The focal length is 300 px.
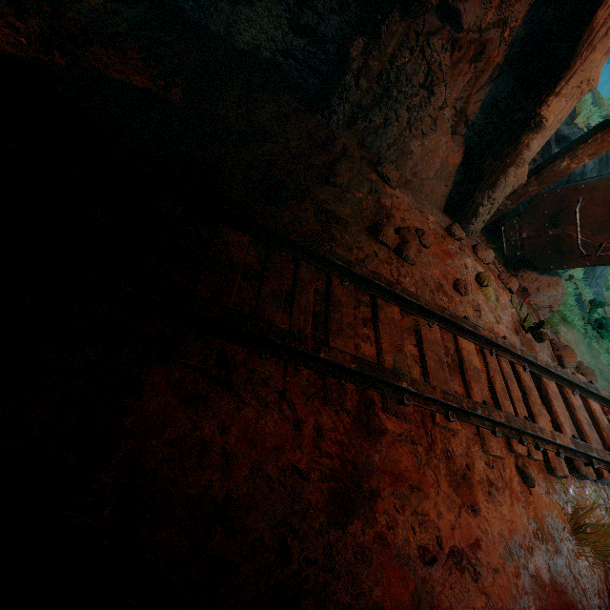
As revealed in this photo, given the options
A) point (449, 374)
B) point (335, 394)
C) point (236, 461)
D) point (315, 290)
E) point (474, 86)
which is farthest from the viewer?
point (474, 86)

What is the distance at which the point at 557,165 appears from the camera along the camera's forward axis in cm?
343

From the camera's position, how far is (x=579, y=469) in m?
2.41

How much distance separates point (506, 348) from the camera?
2.62m

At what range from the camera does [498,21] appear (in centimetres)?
248

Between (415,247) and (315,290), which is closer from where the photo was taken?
(315,290)

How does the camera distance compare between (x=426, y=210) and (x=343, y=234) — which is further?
(x=426, y=210)

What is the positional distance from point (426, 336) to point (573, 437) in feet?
5.48

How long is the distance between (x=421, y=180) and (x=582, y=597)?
135 inches

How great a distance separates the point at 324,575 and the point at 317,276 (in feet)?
4.97

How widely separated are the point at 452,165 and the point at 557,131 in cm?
289

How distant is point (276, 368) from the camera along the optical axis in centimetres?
149

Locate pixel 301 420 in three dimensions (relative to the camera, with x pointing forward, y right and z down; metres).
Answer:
(1.42, -0.02, 0.54)

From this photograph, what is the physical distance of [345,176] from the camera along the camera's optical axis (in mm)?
2670

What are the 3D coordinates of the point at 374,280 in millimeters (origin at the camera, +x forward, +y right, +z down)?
(2096, 475, -167)

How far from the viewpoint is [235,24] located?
2779 mm

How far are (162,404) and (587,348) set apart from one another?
23.6 ft

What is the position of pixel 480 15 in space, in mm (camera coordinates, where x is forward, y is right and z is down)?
(2457, 1417, -2330)

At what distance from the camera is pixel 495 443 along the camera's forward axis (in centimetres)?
202

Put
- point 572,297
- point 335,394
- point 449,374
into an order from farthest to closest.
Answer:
point 572,297
point 449,374
point 335,394

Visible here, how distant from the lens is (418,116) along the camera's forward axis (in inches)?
117

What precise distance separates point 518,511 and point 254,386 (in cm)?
183
